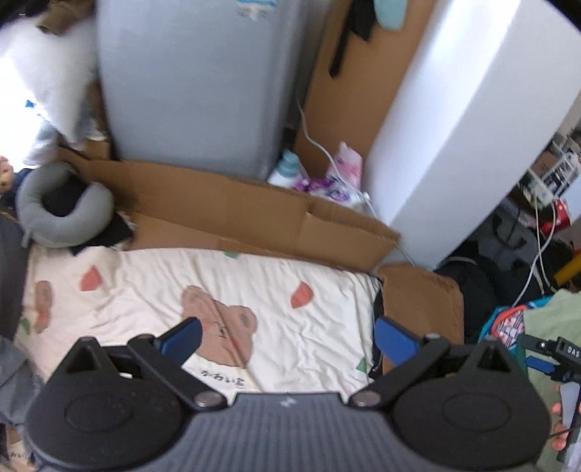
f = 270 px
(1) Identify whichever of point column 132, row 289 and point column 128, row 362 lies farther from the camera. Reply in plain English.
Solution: Comparing point column 128, row 362 and point column 132, row 289, the more distant object is point column 132, row 289.
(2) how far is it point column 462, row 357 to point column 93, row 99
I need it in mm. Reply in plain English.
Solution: Straight-line distance, point column 462, row 357 to point column 93, row 99: 774 millimetres.
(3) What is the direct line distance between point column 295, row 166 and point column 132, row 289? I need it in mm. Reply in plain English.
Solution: The segment joining point column 295, row 166 and point column 132, row 289 has a length of 522 millimetres.
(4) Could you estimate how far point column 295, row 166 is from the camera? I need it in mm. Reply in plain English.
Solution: From where the picture was taken, point column 295, row 166 is about 645 millimetres away.
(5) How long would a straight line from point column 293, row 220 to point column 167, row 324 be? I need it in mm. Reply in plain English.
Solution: The Euclidean distance from point column 293, row 220 to point column 167, row 324 measures 395 millimetres.
